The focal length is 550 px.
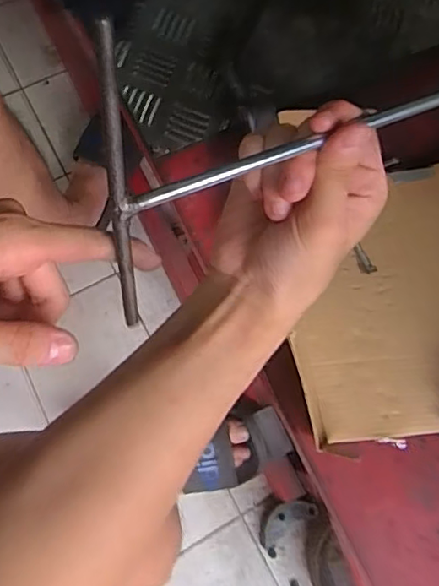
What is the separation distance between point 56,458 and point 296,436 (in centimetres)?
21.1

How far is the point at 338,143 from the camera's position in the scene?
268 mm

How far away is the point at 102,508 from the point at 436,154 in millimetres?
408

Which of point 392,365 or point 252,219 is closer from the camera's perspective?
point 252,219

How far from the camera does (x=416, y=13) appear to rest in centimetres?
55.8

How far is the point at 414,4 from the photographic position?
1.834 ft

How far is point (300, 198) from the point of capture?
0.907ft

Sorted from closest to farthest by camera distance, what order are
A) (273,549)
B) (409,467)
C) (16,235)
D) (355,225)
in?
(16,235)
(355,225)
(409,467)
(273,549)

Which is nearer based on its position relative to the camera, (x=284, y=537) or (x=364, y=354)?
(x=364, y=354)

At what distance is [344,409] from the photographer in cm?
46.1

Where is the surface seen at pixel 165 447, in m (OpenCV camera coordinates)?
(-0.031, 0.076, 0.308)

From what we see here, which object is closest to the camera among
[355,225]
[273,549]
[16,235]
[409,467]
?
[16,235]

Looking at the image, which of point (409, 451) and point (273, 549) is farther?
point (273, 549)

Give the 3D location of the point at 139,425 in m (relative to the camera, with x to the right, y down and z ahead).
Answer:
(-0.045, 0.066, 0.308)

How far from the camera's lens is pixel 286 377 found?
469 millimetres

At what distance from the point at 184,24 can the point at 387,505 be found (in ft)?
1.404

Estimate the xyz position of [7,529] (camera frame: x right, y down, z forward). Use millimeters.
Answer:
(-108, 115, 288)

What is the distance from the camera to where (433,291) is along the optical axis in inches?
19.68

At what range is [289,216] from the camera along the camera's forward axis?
288mm

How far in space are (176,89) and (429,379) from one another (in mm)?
313

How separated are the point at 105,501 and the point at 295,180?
0.186 m

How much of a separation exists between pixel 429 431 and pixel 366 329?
80mm

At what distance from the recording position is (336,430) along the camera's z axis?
45.4cm
